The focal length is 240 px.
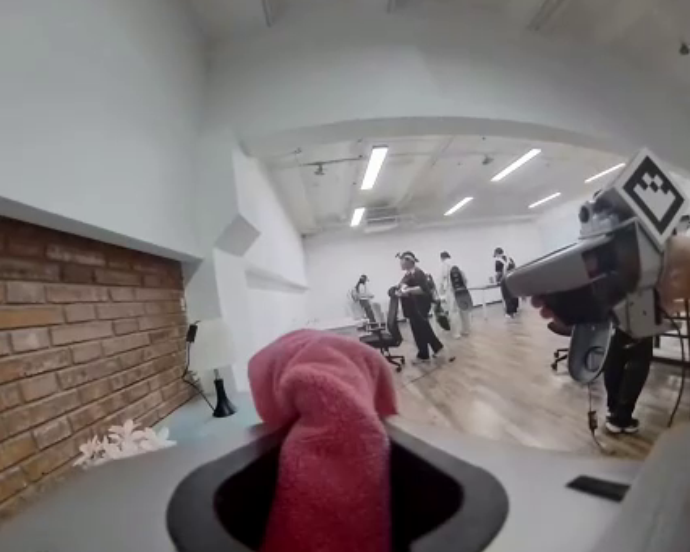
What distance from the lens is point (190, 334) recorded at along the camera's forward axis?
692 mm

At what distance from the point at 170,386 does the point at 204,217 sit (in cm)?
79.8

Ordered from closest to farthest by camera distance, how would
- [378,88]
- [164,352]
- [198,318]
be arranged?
[164,352]
[198,318]
[378,88]

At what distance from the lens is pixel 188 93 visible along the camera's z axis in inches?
39.20

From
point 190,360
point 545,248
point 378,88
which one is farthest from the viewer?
point 545,248

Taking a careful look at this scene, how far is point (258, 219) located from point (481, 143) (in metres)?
3.381

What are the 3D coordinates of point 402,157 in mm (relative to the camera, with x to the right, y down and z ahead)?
(850, -1723, 3382)

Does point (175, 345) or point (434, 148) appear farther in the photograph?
point (434, 148)

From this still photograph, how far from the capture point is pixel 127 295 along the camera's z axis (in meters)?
0.663

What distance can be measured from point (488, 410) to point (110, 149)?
2.646m

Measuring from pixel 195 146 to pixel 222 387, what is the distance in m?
1.210

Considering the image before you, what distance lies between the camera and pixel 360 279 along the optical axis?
15.637 feet

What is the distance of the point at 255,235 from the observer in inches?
55.47

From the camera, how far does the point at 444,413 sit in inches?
70.31

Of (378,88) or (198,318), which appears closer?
(198,318)

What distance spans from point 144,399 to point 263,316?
5.750ft

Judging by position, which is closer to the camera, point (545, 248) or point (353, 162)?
point (353, 162)

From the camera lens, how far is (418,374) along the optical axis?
2.809 m

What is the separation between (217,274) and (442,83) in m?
1.801

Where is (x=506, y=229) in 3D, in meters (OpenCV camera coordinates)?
(3.371, -1.013, 4.665)

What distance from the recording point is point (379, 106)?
1292 mm

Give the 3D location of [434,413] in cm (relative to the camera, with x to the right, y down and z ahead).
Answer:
(78.1, 114.7, 182.8)

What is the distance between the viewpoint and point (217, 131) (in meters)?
1.130
